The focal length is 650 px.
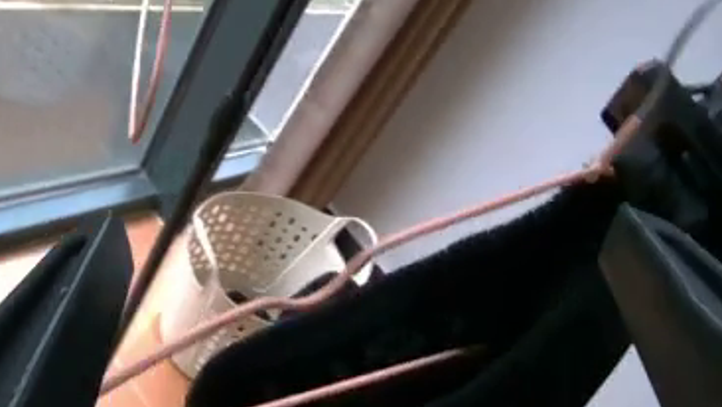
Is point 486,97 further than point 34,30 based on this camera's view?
Yes

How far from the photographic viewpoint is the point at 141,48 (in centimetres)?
138.7

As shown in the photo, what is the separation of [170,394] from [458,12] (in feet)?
3.576

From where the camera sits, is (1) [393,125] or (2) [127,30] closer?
(2) [127,30]

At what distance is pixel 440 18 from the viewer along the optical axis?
1.478m

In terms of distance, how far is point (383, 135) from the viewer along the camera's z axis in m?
1.837

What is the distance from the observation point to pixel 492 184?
1.703m

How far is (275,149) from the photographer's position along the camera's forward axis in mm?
1643

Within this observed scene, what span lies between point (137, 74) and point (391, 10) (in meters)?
0.580

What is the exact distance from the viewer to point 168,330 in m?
1.408

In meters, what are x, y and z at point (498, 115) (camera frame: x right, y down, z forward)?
(0.338, -0.216, 1.654)

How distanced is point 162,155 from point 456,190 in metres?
0.783

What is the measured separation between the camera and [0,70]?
1.185 m

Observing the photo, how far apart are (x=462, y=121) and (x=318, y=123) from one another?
390mm

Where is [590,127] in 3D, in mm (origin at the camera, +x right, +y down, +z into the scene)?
(527, -173, 1541)

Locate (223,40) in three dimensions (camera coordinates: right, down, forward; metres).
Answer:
(-0.301, -0.353, 1.423)

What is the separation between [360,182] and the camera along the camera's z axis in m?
1.921

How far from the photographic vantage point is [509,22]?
1.577 metres

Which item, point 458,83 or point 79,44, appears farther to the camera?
point 458,83

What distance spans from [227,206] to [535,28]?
0.822 metres

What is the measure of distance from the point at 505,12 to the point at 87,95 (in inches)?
38.41
